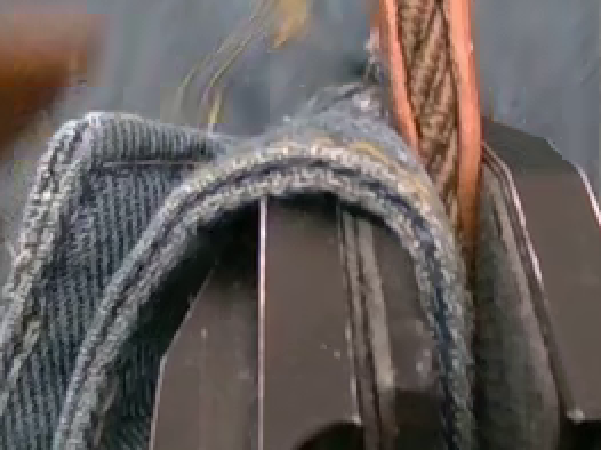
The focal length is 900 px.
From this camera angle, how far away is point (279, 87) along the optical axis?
0.199m

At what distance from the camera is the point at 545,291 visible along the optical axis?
2.50 inches

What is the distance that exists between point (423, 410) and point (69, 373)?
0.116 ft

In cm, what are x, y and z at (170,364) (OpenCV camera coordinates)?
(-0.9, 1.0, 6.6)

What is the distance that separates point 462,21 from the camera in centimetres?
7.9

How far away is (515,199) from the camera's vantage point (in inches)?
2.79

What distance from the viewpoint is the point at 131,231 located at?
0.080 metres

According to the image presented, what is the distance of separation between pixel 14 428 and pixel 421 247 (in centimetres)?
4.1

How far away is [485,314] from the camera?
0.069 meters

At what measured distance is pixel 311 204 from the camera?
0.234 feet

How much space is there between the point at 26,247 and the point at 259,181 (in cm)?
2.2

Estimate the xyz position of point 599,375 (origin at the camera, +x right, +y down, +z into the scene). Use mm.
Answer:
(20, 10, 59)

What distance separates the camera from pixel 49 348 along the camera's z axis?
0.080 meters

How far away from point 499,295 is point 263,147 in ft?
0.072

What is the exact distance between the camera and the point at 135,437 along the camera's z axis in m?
0.080

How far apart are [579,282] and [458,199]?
0.046ft

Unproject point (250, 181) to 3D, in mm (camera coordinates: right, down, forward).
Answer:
(-4, -4, 72)
